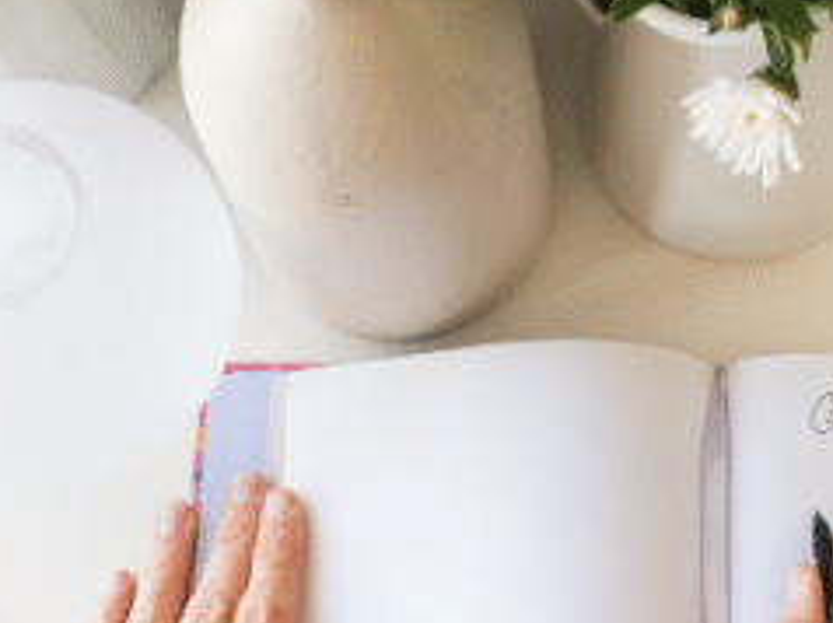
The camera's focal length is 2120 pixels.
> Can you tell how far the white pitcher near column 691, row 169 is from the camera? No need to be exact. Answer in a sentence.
In camera coordinates, the white pitcher near column 691, row 169 has a depth of 667 mm.
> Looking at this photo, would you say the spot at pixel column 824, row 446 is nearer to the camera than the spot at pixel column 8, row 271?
No.
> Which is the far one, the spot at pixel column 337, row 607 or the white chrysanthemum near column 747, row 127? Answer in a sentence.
Seen from the camera, of the spot at pixel column 337, row 607 and the white chrysanthemum near column 747, row 127 the further one is the spot at pixel column 337, row 607.
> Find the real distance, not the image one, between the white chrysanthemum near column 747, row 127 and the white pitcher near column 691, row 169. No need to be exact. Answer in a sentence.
A string stretched from the white chrysanthemum near column 747, row 127 to the white pitcher near column 691, row 169 would measure 84 mm.
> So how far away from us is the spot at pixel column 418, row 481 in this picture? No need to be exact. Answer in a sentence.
The camera sees the spot at pixel column 418, row 481 at a depth of 690 mm.
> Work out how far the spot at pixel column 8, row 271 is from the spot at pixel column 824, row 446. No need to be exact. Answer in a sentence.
The spot at pixel column 8, row 271 and the spot at pixel column 824, row 446 are 264 mm apart.
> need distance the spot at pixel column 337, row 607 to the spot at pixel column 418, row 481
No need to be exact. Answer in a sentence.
The spot at pixel column 418, row 481 lies at a distance from the spot at pixel column 337, row 607 of about 50 mm.
